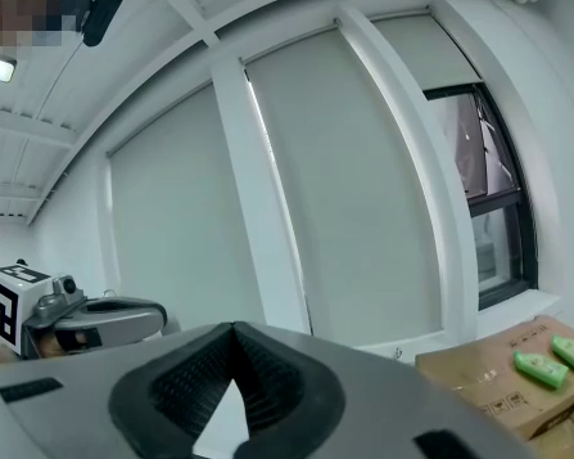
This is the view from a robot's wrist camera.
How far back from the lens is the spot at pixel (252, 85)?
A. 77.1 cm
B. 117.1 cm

B.

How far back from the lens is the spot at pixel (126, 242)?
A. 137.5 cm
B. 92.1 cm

A.

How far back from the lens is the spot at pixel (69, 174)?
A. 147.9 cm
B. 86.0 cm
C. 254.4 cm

A.

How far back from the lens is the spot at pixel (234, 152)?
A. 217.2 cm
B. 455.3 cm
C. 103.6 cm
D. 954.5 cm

C.

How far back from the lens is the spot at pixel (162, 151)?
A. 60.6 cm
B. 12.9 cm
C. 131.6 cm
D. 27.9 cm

C.

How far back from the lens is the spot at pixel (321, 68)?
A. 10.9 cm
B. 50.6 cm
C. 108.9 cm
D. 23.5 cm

C.

